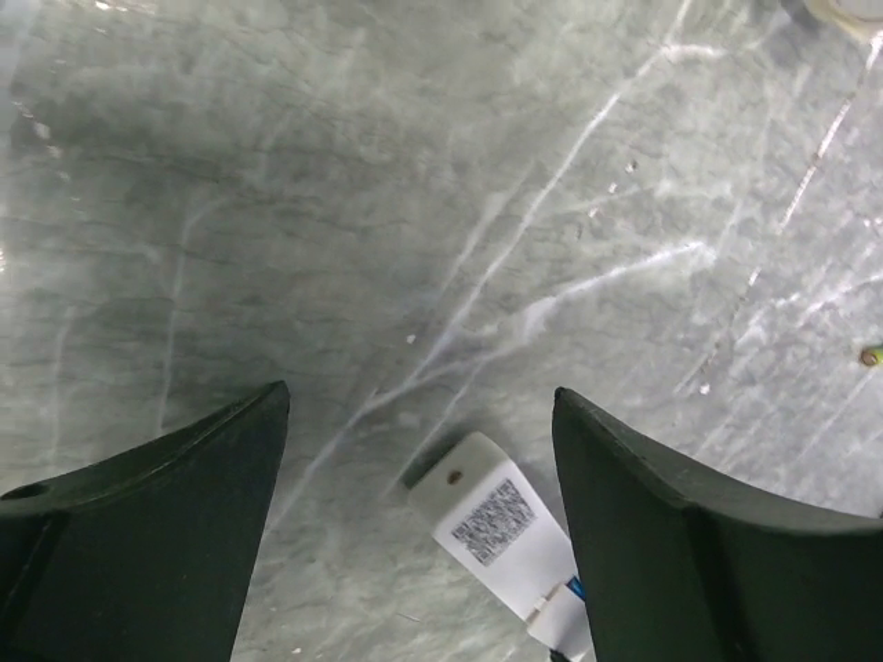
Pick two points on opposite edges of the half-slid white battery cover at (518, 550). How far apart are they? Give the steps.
Physical span ≈ 3.5 cm
Endpoints: (485, 584), (552, 517)
Apparent span = √((552 − 485)² + (584 − 517)²) = 95 px
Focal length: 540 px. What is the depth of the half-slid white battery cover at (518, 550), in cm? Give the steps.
Depth = focal length × physical span / apparent span = 540 × 3.5 / 95 = 19.9 cm
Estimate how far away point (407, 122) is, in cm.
14.0
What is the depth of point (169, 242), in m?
0.124
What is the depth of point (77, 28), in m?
0.103
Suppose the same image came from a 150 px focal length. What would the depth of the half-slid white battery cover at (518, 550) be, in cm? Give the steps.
Depth = focal length × physical span / apparent span = 150 × 3.5 / 95 = 5.5 cm
